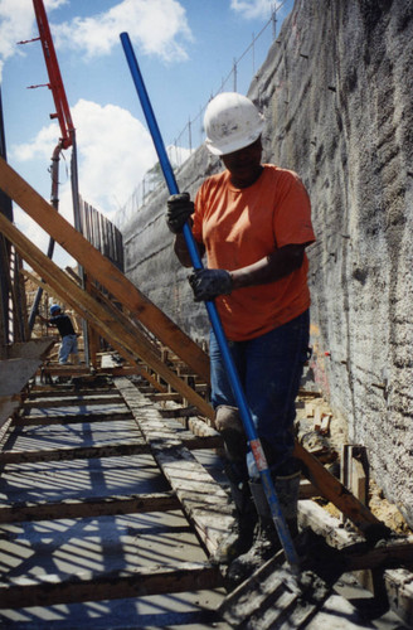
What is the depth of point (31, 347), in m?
3.729
